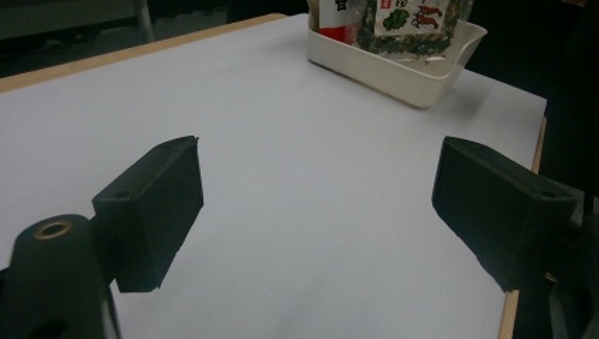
Operator: Give the depth of the point at (122,263) relative to the camera. Round it. Tell me briefly.
Robot: The point at (122,263) sits about 7 cm away.
Operator: Please report the distance between the lens and the point at (283,184). Round it. Tell me briefly.
Robot: 28 cm, roughly.
Operator: Depth to the point at (481,286), please. Round it. Tell me briefly.
Robot: Close to 23 cm.
Operator: Depth-wise, which is further back, the point at (109,151) or the point at (130,112)? Tell me briefly.
Robot: Probably the point at (130,112).
Operator: Estimate the distance that separates the point at (226,188) and the point at (283,184). Round it. Tell me briefly.
Robot: Looks like 5 cm.
Operator: At what distance from the camera does the point at (226,188) appear? Round it. Tell me briefly.
Robot: Roughly 27 cm from the viewpoint.
Operator: Any idea how far the point at (481,286) is from the point at (130,112)? Round it. Tell me briefly.
Robot: 37 cm
